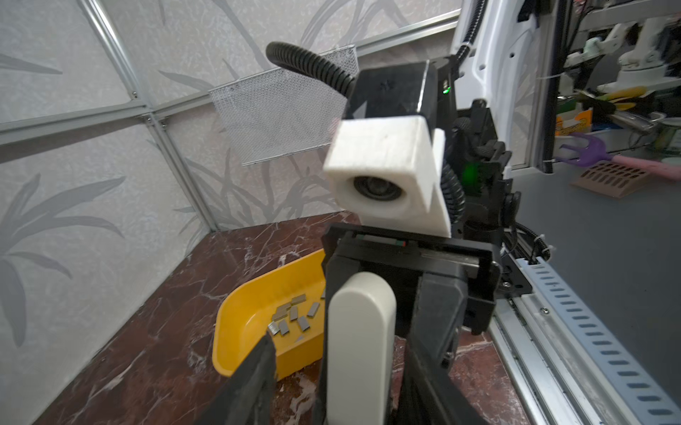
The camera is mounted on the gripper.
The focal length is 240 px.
For my depth test, please say which of the point at x=65, y=114 and the point at x=189, y=114 is the farther object.
Answer:
The point at x=189, y=114
For my depth test, please say which of the point at x=592, y=195 and the point at x=154, y=90 is the farther object.
Answer:
The point at x=154, y=90
Camera-to-point at x=230, y=93 range?
Answer:
560 millimeters
